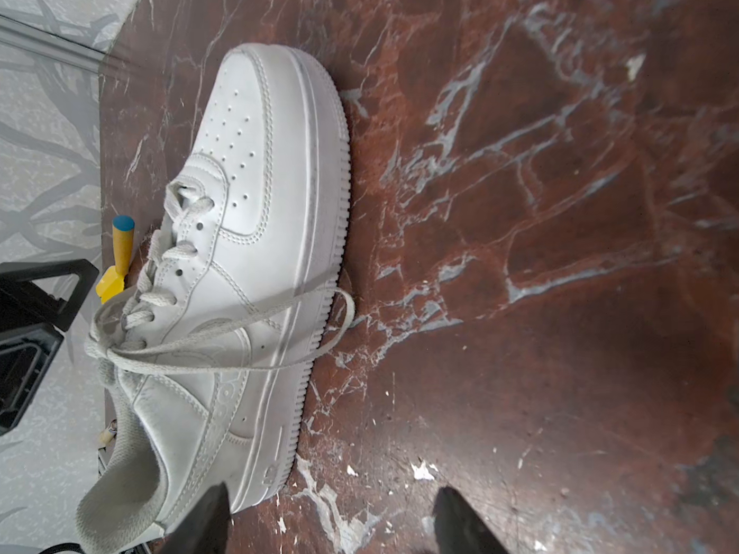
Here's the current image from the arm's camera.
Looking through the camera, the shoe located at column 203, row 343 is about 18.5 cm away.
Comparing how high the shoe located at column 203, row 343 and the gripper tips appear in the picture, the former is higher.
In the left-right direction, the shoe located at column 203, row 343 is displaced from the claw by 6.1 cm left.
